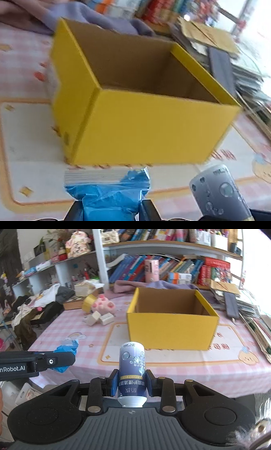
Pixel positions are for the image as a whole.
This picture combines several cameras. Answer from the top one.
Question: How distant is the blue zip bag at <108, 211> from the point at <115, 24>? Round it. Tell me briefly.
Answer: It's about 72 centimetres.

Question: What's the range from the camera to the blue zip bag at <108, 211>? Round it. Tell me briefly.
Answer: 13 centimetres, roughly.

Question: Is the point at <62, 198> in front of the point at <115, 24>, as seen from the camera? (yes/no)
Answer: yes

